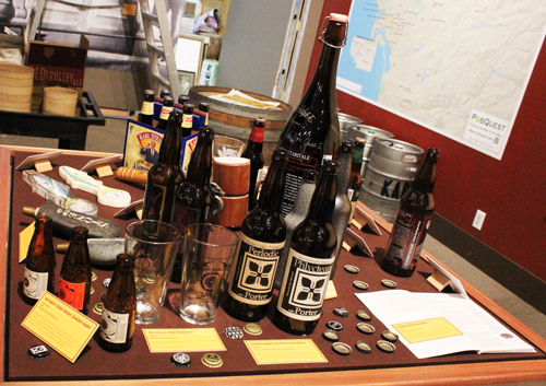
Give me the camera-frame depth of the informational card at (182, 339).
~1.17 m
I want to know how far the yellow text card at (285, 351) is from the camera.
~1.20 m
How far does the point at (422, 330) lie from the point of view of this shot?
~1.35 m
